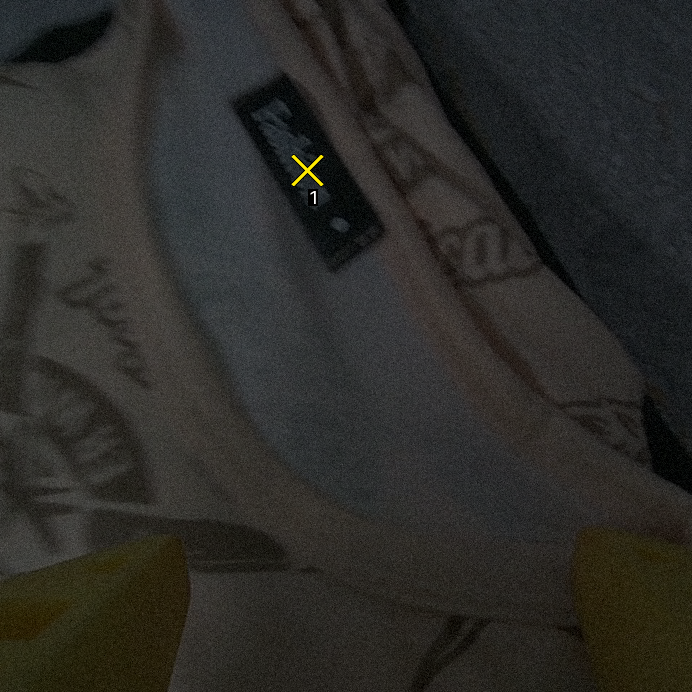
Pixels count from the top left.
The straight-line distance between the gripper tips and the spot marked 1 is 81 mm.
